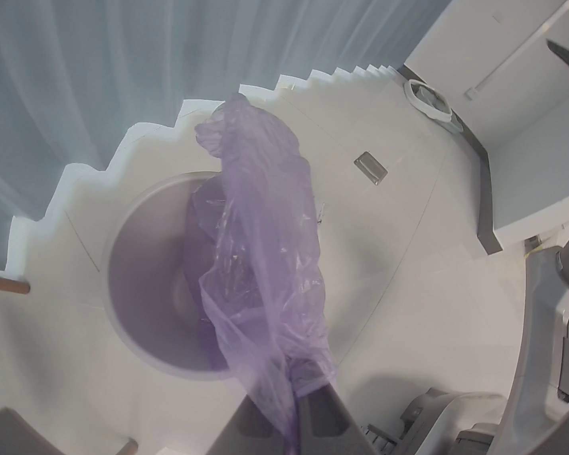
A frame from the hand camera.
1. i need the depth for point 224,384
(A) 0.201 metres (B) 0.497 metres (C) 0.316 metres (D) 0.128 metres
C
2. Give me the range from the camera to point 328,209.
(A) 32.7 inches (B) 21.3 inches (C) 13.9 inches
B
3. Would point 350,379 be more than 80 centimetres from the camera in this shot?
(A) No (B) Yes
A
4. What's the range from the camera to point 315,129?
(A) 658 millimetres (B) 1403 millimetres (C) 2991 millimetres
A
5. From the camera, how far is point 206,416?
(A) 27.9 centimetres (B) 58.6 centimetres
A
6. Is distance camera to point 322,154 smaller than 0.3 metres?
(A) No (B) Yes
A
